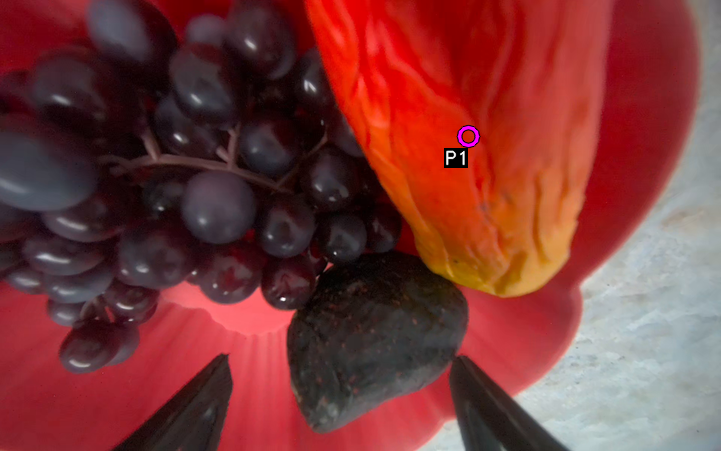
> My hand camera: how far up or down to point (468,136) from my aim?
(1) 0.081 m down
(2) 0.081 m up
(2)
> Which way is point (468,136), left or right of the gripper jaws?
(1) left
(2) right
(2)
